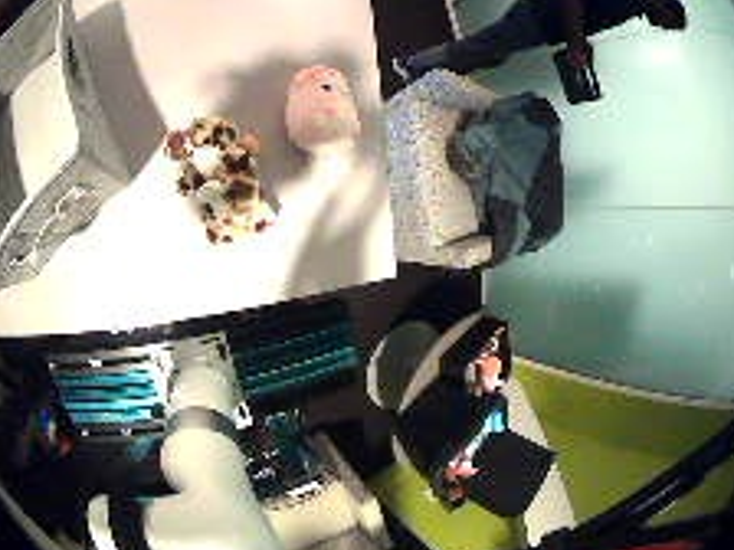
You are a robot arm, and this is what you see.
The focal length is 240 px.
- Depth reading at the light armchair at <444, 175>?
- Maybe 96.0 cm.
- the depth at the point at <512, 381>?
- It's about 172.7 cm away.
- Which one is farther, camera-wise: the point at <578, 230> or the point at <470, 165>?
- The point at <578, 230> is further.
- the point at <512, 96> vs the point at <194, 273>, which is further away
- The point at <512, 96> is more distant.
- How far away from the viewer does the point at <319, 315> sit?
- It's about 45.0 cm away.
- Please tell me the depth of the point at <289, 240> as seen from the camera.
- 36.2 cm, roughly.
